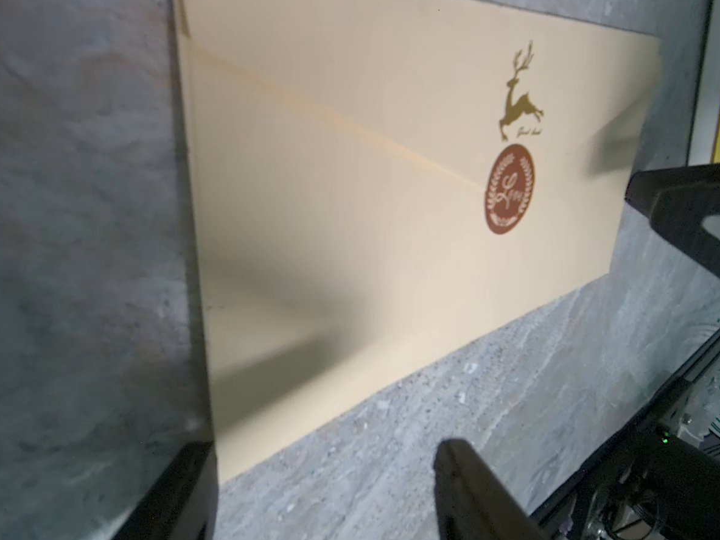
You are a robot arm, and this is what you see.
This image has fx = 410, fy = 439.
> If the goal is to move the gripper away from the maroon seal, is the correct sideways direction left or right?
Left.
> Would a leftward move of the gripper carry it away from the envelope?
Yes.
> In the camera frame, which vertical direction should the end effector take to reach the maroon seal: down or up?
Up.
